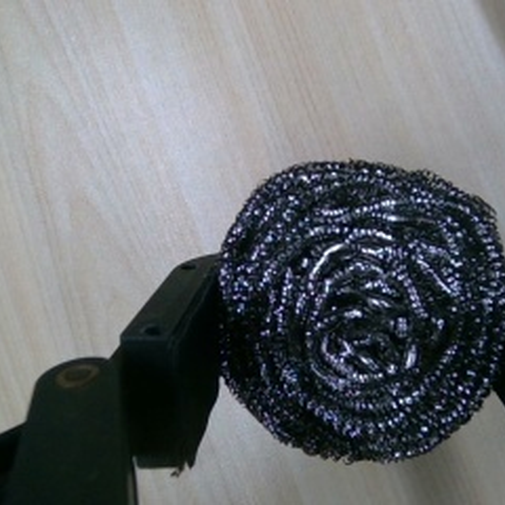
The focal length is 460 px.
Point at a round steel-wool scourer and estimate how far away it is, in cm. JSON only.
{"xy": [367, 325], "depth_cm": 6.5}
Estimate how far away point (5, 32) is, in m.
0.159
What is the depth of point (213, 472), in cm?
15.9
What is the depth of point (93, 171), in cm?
15.8
